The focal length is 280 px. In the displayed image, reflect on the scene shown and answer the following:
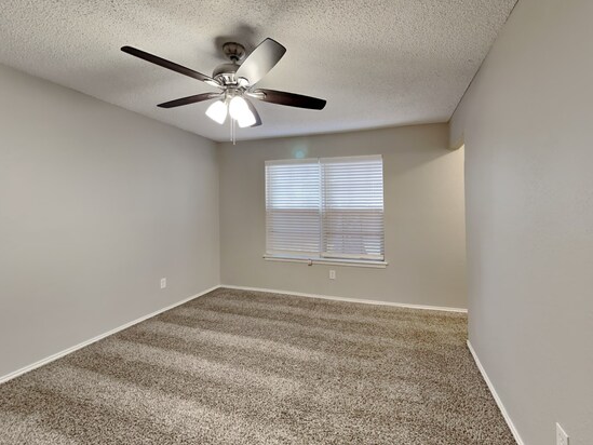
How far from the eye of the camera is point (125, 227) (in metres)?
3.19

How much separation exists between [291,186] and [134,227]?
2.09 metres

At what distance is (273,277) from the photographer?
438cm

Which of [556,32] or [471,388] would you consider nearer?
[556,32]

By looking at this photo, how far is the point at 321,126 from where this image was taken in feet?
11.9

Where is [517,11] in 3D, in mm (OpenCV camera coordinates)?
(1142, -1086, 1402)

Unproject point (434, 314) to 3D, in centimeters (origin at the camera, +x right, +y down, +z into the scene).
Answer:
(168, 111, 335)

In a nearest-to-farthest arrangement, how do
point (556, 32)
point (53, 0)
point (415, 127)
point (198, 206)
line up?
point (556, 32), point (53, 0), point (415, 127), point (198, 206)

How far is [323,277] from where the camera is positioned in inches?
161

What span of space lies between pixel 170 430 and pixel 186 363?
749mm

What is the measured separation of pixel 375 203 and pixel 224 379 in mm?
2710

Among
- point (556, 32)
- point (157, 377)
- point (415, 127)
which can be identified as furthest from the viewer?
point (415, 127)

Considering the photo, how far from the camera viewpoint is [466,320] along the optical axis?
10.3 ft

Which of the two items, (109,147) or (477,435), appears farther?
(109,147)

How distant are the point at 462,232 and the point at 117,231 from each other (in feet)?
12.9

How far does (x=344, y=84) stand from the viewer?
95.1 inches

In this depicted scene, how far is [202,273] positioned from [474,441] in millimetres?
3717

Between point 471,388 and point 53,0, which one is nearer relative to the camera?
point 53,0

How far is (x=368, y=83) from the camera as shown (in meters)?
2.39

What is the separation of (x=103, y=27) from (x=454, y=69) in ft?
7.84

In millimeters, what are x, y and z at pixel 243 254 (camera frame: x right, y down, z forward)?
(-825, 504, 4547)

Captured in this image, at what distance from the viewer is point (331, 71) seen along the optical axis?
7.17 feet

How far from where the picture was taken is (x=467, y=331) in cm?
286
